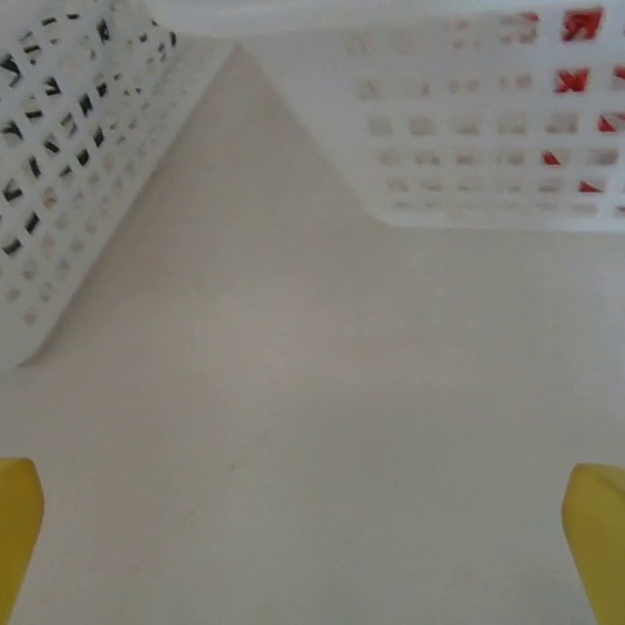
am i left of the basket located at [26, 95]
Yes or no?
No

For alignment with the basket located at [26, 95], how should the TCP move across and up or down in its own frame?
0.082 m left, then 0.054 m up

